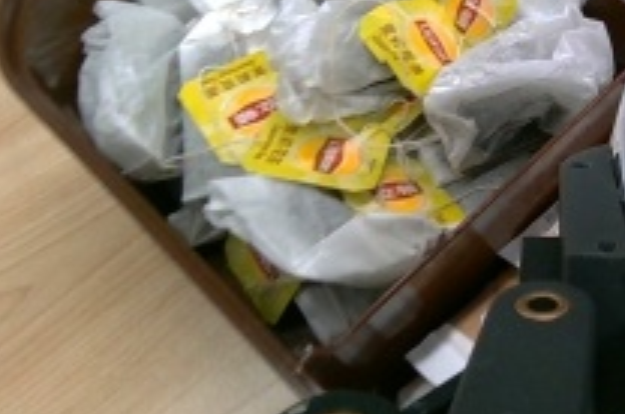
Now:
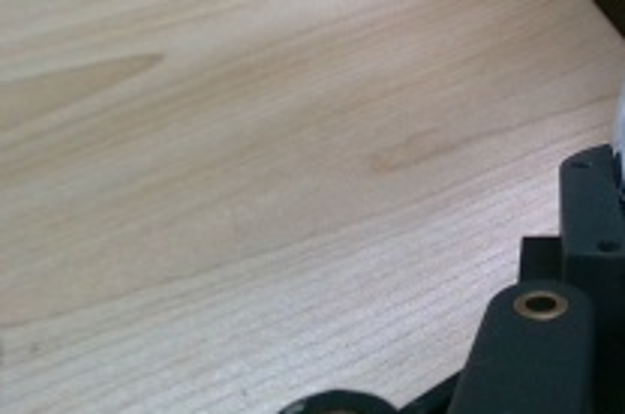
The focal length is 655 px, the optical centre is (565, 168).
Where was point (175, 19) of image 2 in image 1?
out of view
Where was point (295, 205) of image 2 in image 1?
out of view
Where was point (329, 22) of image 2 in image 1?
out of view
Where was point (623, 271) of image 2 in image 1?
on the gripper
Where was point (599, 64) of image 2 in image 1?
[220, 369]
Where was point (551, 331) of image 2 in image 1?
on the gripper
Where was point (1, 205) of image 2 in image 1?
out of view
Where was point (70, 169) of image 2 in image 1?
out of view
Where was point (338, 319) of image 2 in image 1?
out of view
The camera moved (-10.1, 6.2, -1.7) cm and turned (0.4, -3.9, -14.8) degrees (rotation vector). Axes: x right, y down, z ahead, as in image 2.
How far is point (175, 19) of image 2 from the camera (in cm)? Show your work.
In image 1: out of view, so can't triangulate
Estimated depth ≈ 17.7 cm
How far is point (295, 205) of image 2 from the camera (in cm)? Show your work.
In image 1: out of view, so can't triangulate
Estimated depth ≈ 15.9 cm
